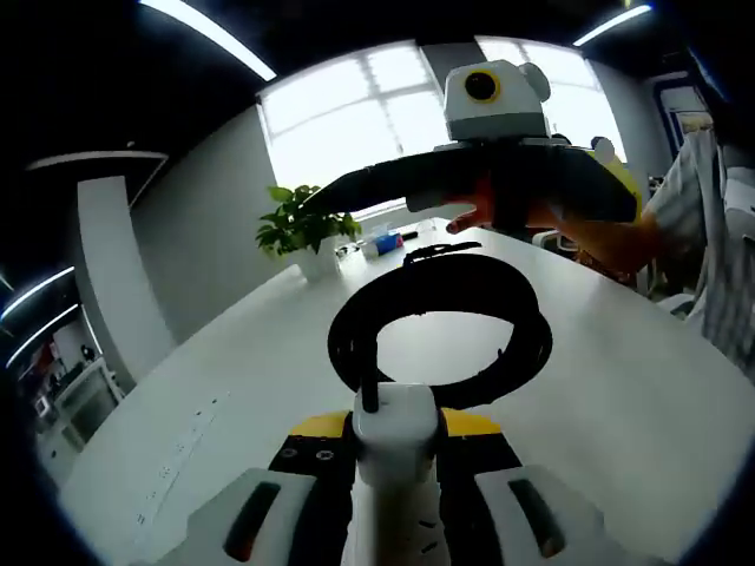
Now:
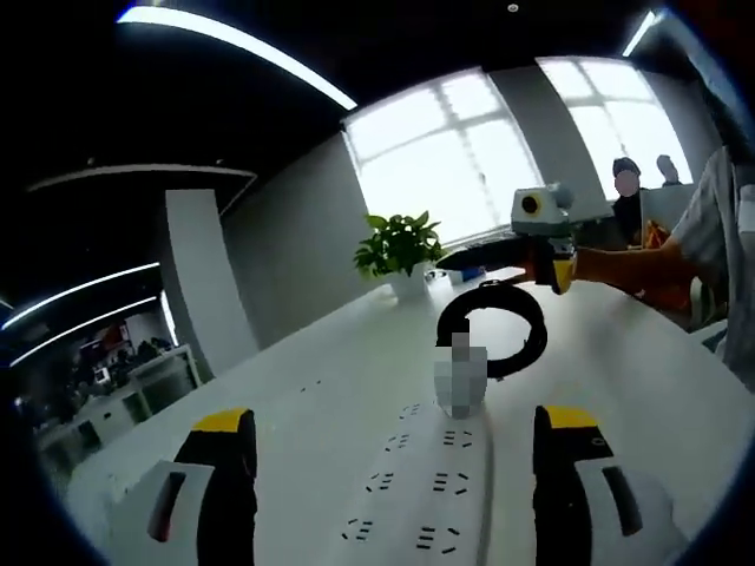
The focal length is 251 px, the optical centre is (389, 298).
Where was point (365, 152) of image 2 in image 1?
[278, 125]
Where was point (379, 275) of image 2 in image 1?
[284, 254]
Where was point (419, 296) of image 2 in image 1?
[330, 275]
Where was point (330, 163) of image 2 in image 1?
[241, 138]
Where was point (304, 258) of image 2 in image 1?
[214, 243]
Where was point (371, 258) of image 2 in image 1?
[275, 236]
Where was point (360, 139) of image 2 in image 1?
[274, 111]
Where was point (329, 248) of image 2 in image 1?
[238, 229]
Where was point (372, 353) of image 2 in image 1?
[274, 355]
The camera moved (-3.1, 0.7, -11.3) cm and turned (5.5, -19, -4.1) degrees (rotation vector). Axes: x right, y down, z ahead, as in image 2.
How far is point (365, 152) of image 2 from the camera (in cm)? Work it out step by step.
Same point in image 1: (278, 125)
Lens distortion: too large to triangulate
Depth by eye ≈ 234.3 cm
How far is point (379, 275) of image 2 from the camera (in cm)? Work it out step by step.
Same point in image 1: (284, 254)
Lens distortion: too large to triangulate
Depth by eye ≈ 105.2 cm
